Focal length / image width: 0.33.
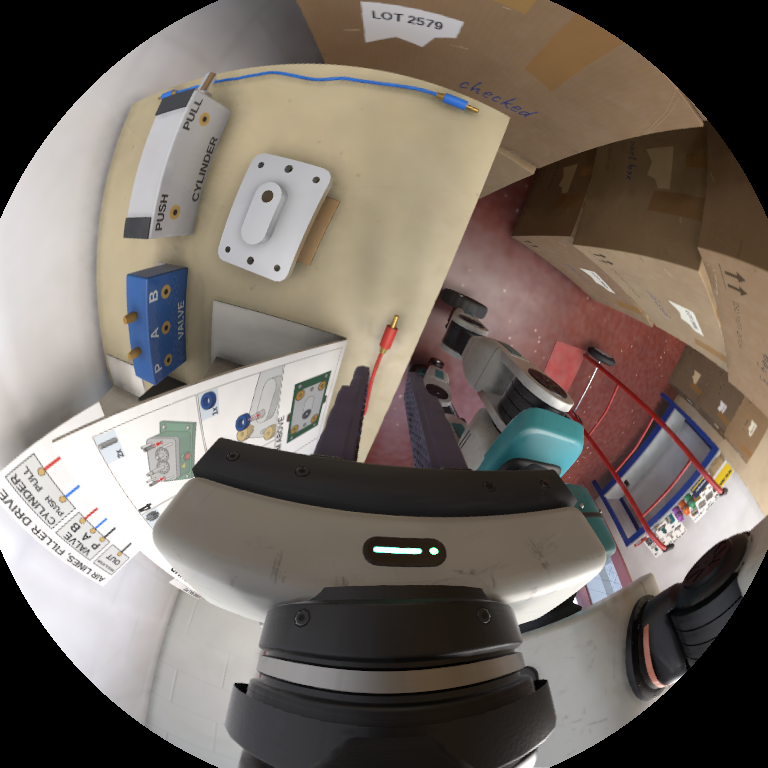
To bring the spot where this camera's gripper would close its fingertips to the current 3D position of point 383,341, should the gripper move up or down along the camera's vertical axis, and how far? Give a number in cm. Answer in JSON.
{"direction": "up", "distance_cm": 4.7}

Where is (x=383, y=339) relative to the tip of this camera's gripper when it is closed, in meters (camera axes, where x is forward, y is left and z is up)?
(0.076, 0.003, 0.050)

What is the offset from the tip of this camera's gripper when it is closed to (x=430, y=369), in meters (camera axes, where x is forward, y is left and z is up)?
(0.760, -0.178, 0.055)

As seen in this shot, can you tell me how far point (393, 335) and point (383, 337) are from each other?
1.2cm

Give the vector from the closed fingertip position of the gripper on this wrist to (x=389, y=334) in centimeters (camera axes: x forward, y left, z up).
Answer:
(7.1, -0.4, 5.4)

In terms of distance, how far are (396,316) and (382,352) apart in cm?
4.6

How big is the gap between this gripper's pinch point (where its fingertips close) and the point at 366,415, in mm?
156

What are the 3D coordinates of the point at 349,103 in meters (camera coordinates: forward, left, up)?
(0.150, 0.038, 0.308)

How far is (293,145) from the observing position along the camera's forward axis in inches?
6.96

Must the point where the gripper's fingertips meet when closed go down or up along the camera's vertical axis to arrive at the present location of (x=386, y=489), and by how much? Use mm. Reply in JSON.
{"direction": "down", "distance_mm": 31}

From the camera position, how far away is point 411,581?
41mm

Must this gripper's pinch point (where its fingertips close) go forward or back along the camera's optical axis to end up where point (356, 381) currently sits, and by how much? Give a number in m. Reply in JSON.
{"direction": "back", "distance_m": 0.040}

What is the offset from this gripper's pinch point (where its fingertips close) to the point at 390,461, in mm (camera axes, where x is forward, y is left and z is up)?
(1413, -41, -516)

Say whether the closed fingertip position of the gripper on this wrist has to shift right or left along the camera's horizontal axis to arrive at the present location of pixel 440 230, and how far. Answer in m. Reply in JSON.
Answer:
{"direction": "right", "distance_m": 0.058}

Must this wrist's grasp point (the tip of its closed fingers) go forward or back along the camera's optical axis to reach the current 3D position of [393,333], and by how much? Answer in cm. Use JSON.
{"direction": "forward", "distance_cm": 7.1}

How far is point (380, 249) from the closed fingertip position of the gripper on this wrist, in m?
0.15

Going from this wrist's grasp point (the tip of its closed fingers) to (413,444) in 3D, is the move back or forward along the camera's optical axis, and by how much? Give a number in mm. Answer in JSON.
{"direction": "back", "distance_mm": 68}

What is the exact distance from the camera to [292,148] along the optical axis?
179 mm

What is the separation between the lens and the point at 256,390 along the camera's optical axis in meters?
0.20
